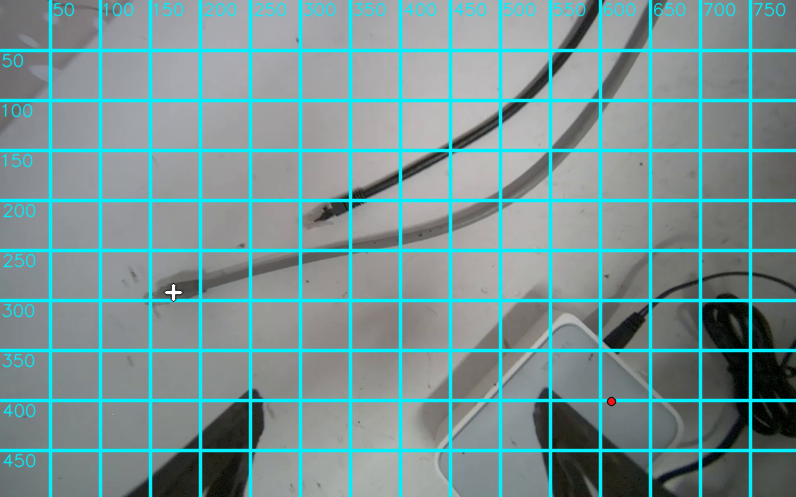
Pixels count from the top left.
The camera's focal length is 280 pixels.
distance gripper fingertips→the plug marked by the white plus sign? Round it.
8 inches
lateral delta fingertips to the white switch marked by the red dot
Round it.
4 inches to the right
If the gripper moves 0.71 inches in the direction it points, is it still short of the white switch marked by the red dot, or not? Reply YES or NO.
YES
